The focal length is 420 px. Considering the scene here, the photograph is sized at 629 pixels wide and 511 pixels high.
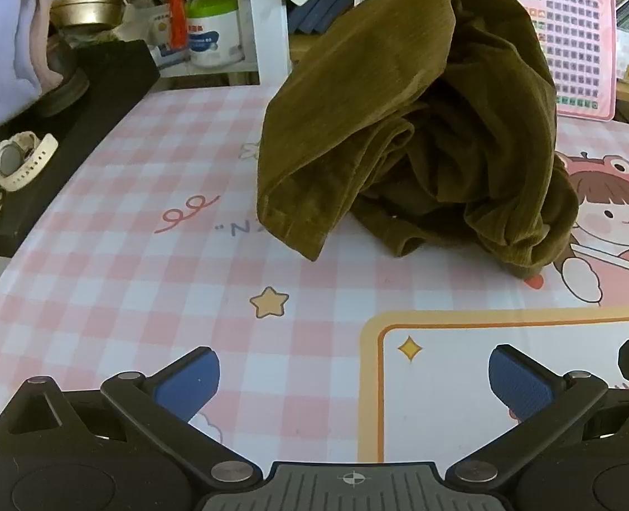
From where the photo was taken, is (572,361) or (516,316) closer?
(572,361)

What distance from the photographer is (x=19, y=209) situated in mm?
352

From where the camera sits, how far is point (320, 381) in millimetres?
236

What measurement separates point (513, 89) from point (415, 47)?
0.199ft

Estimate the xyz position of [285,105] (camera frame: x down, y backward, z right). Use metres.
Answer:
(-0.083, -0.222, -0.017)

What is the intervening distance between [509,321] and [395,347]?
0.080 m

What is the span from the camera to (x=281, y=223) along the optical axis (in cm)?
21.7

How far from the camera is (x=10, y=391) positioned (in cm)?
23.1

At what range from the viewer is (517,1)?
0.208 m

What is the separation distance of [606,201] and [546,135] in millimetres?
203

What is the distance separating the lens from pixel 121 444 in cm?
6.5

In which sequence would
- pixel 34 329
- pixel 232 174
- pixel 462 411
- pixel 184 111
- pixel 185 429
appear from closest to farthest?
pixel 185 429 → pixel 462 411 → pixel 34 329 → pixel 232 174 → pixel 184 111

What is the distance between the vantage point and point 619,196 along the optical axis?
33.5 cm

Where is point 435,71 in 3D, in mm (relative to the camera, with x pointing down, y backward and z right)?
(-106, -215, 68)

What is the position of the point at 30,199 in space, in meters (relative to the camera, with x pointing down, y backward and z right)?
(-0.055, -0.356, -0.296)

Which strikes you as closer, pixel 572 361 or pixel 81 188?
pixel 572 361

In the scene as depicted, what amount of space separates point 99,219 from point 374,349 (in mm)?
272

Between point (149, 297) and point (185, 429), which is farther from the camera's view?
point (149, 297)

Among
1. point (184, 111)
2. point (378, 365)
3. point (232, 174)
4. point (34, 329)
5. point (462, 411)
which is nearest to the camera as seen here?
point (462, 411)

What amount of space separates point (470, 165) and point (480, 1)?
0.113 meters

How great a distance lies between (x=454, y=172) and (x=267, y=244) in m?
0.147

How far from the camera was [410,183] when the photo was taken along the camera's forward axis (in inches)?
11.64

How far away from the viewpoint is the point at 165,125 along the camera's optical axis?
18.04 inches
